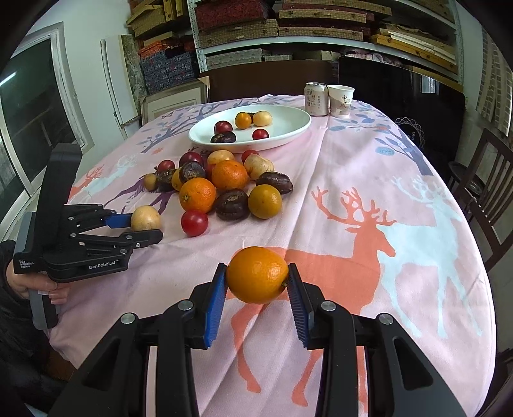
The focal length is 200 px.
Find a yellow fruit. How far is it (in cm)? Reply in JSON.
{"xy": [257, 272], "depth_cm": 10.5}
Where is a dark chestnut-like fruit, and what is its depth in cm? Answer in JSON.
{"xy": [230, 206], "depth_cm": 21.8}
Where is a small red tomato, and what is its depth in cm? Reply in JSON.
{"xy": [195, 222], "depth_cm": 20.3}
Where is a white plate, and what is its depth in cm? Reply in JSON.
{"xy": [291, 122], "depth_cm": 40.4}
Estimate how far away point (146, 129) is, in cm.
59.1
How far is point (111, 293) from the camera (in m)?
0.164
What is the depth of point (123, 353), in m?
0.044
